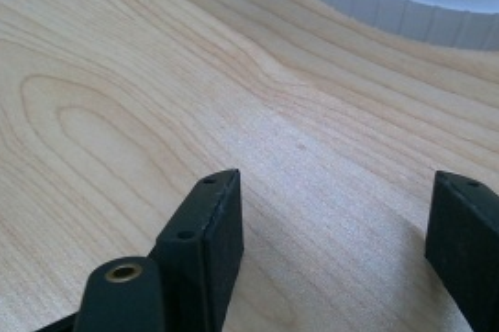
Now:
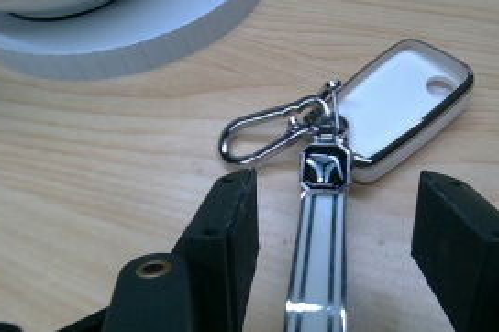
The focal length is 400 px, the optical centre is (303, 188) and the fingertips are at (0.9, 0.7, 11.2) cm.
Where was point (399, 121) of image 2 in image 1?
out of view
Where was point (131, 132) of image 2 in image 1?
[492, 128]
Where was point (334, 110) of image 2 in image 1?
out of view
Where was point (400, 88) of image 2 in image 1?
out of view
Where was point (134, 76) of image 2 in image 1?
[485, 53]
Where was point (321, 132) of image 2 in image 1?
out of view
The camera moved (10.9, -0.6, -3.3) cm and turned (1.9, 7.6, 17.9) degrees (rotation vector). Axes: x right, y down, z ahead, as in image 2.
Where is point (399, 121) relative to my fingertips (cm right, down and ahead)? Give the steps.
Match in image 1: out of view, so can't triangulate
Depth ≈ 14.8 cm
Right of the camera = (x - centre x) × depth / focal length = (399 - 303) × 14.8 / 400 = 3.6 cm
Down from the camera = (y - centre y) × depth / focal length = (121 - 188) × 14.8 / 400 = -2.5 cm
From the fingertips = (right, down, depth) - fingertips = (3.6, -2.5, 14.8) - (0.9, 0.7, 11.2) = (2.7, -3.2, 3.6) cm
Between the fingers? no
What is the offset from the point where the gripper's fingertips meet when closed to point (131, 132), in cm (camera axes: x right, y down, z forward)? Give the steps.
Match in image 1: (492, 128)
Lens distortion: small
With the camera's turn undone = (492, 128) rotated by (-1.9, -7.6, -17.9) degrees = (407, 100)
Parallax in x = 407 - 131 = 276 px
Pixels from centre = 407 - 303 = 104 px
Depth = (focal length × move right - pixels from centre × move ahead) / parallax = (400 × 10.9 - 104 × (-3.3)) / 276 = (4360 - (-343.2)) / 276 = 4703.2 / 276 = 17.0 cm
Right of the camera = (x - centre x) × depth / focal length = (131 - 303) × 17.0 / 400 = -7.3 cm
Down from the camera = (y - centre y) × depth / focal length = (132 - 188) × 17.0 / 400 = -2.4 cm
From the fingertips = (right, down, depth) - fingertips = (-7.3, -2.4, 17.0) - (0.9, 0.7, 11.2) = (-8.2, -3.1, 5.8) cm
Between the fingers? no
